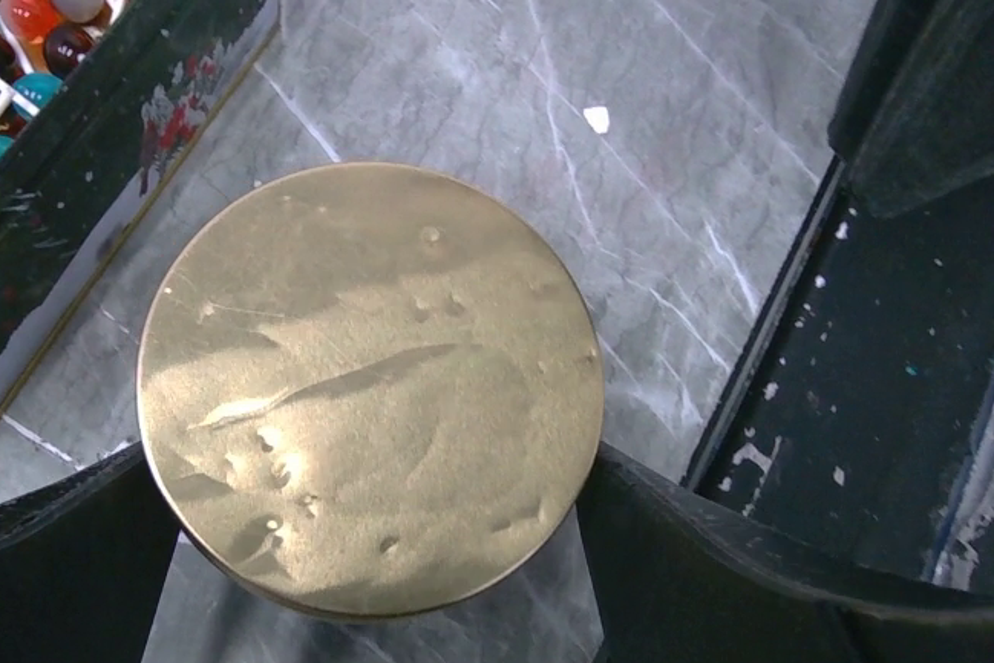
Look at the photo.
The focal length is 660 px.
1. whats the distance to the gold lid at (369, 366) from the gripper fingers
4.0 centimeters
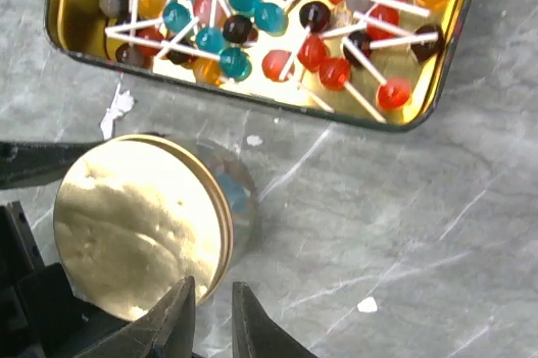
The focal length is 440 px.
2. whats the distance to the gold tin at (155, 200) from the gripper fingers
5.5 centimeters
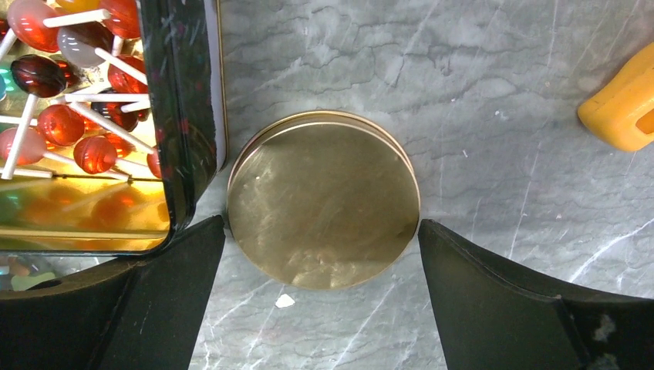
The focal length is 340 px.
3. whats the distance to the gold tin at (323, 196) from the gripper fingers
1.6 centimeters
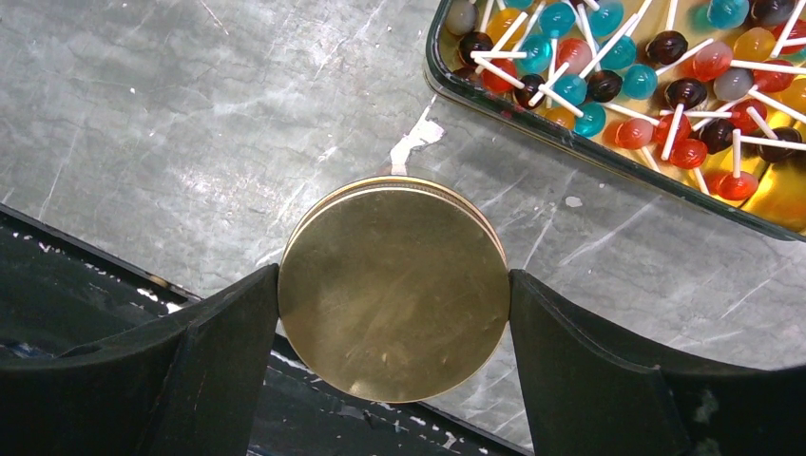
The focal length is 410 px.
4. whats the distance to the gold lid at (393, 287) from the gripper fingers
0.9 centimeters
